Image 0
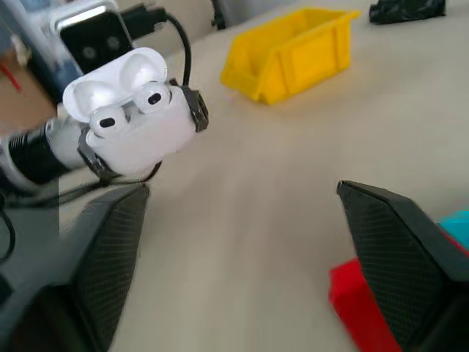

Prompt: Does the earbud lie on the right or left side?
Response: left

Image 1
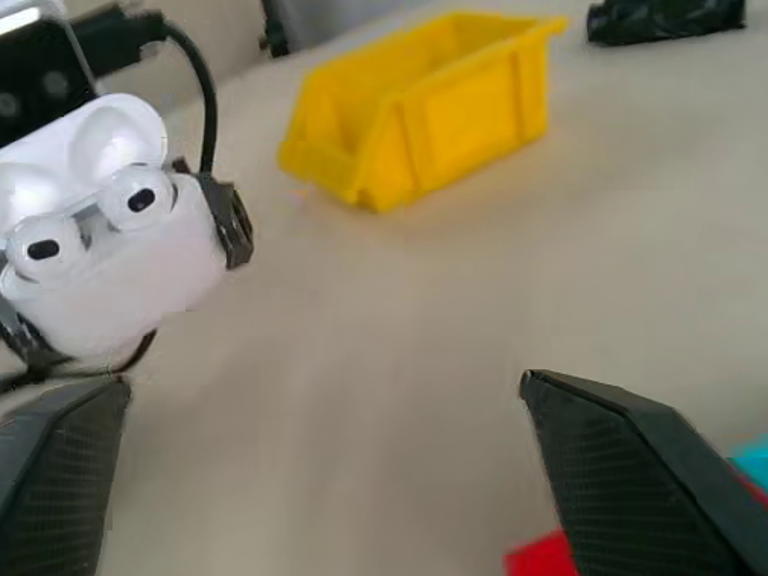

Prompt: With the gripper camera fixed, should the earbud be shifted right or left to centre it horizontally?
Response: right

